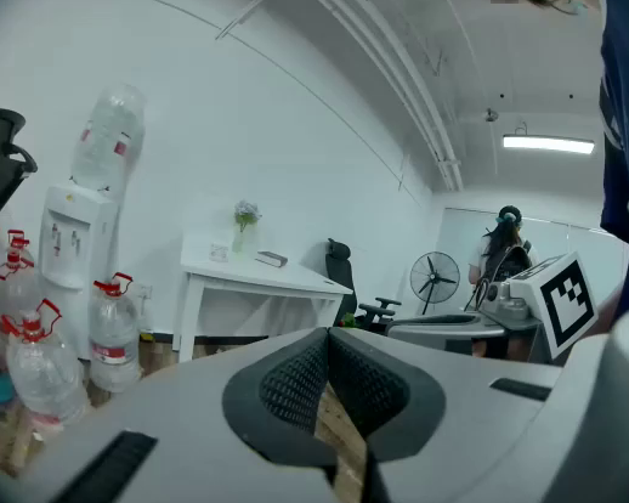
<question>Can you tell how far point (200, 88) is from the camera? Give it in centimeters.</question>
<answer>Roughly 82.4 cm.</answer>
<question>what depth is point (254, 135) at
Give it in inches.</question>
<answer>Roughly 44.2 in.</answer>
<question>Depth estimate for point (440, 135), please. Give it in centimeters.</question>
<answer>Roughly 182.2 cm.</answer>
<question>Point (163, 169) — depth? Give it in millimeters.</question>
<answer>Roughly 864 mm.</answer>
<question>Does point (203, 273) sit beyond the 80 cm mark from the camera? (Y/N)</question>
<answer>N.</answer>
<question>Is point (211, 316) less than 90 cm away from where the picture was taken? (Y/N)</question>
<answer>N.</answer>
